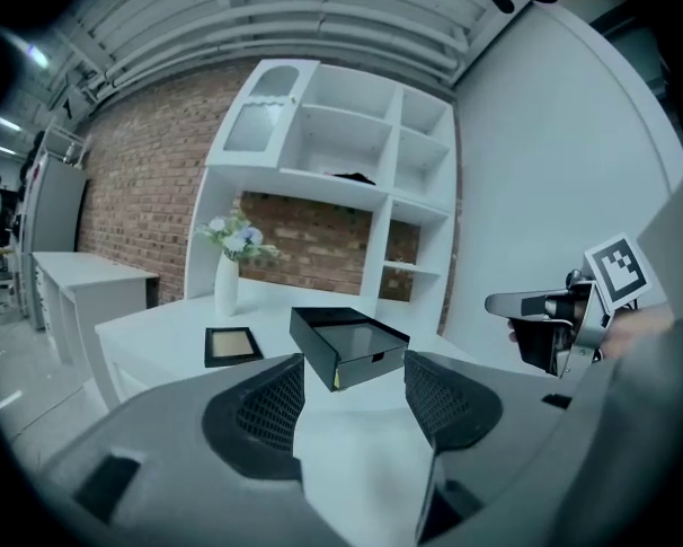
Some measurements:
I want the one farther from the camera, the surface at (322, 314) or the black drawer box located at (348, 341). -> surface at (322, 314)
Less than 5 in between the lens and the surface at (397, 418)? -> Nope
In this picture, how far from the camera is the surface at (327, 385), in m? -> 0.271
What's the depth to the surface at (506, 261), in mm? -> 588
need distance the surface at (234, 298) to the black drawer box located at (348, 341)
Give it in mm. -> 393
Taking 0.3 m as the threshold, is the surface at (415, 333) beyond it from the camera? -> Yep
